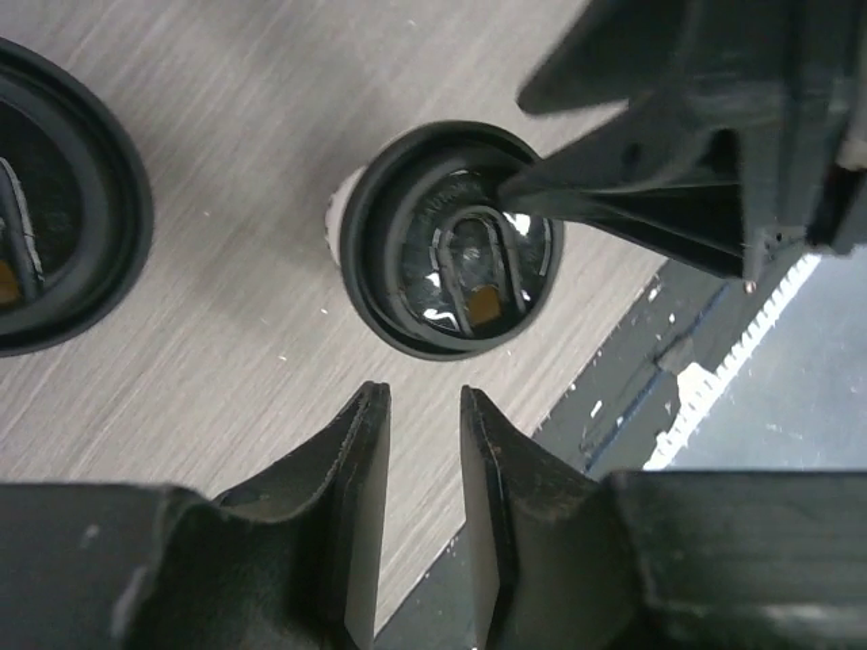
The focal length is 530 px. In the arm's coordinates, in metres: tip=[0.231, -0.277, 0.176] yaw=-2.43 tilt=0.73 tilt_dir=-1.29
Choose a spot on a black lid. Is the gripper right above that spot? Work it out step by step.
Black lid: at (76, 217)
Spot straight below the gripper: (323, 300)
Offset right in the picture ≈ -0.086 m
Offset up in the picture ≈ 0.048 m
Picture right, in the arm's axes = (cos(yaw), sin(yaw)) = (cos(-2.43), sin(-2.43)) = (-0.757, -0.653)
Picture up, in the arm's axes = (-sin(yaw), cos(yaw)) = (0.653, -0.757)
Move = offset right · picture right + offset up · picture up = -0.086 · (-0.757, -0.653) + 0.048 · (0.653, -0.757) = (0.096, 0.020) m
New position = tip + move = (0.231, -0.277) + (0.096, 0.020) = (0.327, -0.257) m
Distance to move = √(0.096² + 0.020²) = 0.098 m
Lined up (within 0.02 m)? 0.098 ≥ 0.02, so no
